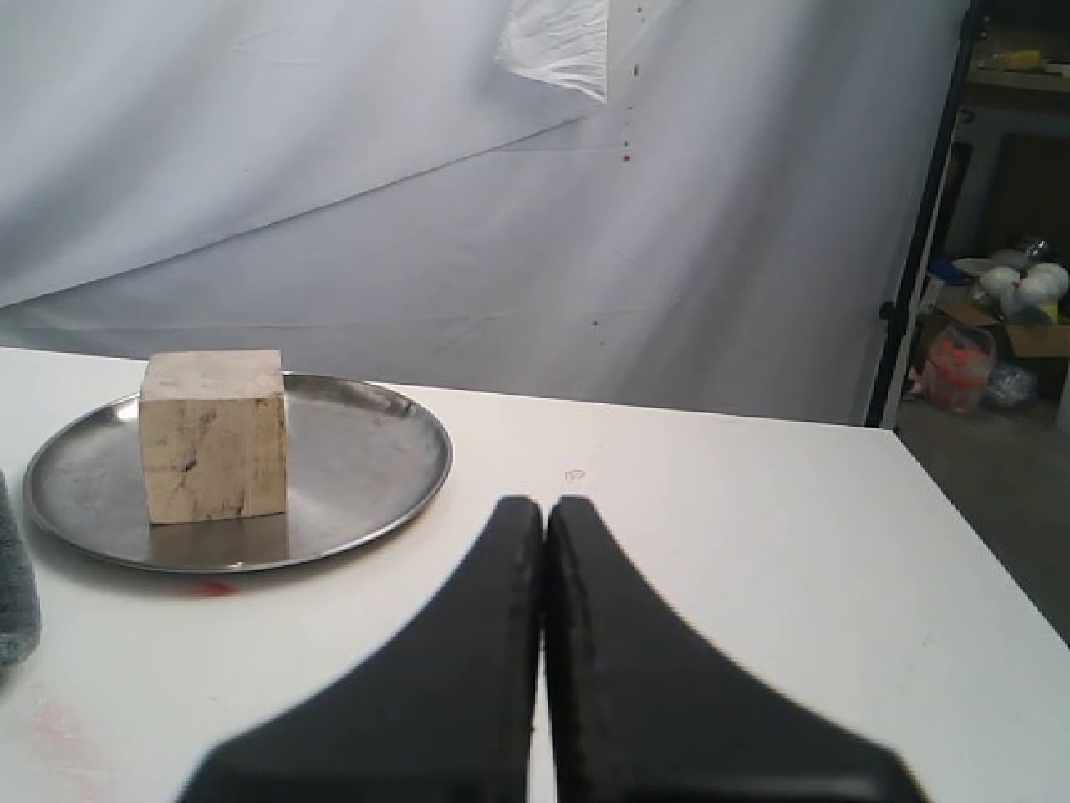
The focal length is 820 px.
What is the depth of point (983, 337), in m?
2.780
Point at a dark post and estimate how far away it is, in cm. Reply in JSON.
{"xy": [922, 218], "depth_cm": 120.1}
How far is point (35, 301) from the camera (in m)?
1.223
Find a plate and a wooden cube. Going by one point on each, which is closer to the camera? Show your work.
Plate: pixel (361, 460), depth ≈ 57.8 cm
Wooden cube: pixel (211, 434), depth ≈ 48.1 cm
Comparison: 48.1 < 57.8
Closer to the camera: wooden cube
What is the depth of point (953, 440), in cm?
251.5
